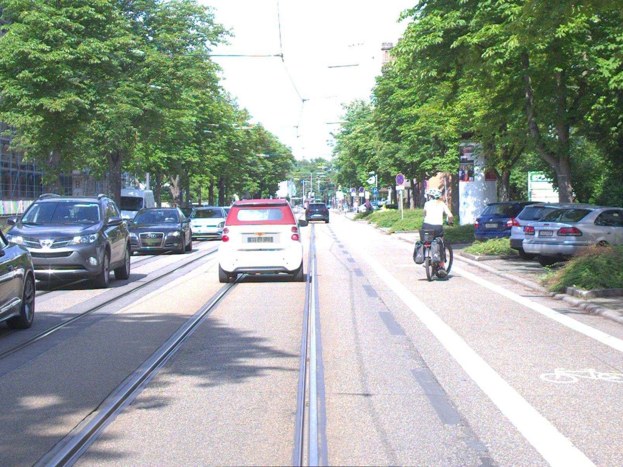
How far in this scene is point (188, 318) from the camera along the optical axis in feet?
56.0

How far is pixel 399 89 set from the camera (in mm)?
71353

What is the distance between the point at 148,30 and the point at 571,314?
45.7 m

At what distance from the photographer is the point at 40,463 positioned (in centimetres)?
782

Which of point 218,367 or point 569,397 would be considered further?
point 218,367

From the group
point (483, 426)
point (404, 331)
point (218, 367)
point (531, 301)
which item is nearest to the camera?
point (483, 426)

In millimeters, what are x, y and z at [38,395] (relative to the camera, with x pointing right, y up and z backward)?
(-2129, -1253, -10398)

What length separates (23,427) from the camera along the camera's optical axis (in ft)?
29.1

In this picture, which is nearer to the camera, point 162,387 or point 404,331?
point 162,387

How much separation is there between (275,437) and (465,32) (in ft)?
106

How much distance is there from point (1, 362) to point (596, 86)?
2903 cm

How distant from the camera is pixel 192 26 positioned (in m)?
60.5

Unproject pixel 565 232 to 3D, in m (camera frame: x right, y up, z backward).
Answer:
(5.72, 0.02, -30.04)

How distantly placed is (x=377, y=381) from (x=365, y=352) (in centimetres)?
212

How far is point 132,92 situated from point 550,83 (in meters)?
23.2

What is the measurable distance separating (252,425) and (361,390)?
1920 mm

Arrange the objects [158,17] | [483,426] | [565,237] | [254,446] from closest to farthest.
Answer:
[254,446] < [483,426] < [565,237] < [158,17]

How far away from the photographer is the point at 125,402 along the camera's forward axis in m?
9.94

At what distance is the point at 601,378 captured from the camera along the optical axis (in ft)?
38.2

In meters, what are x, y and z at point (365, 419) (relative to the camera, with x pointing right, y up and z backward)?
(0.38, -1.29, -9.31)

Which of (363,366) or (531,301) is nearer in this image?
(363,366)

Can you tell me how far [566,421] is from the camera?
30.8 ft

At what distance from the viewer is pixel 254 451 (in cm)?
817
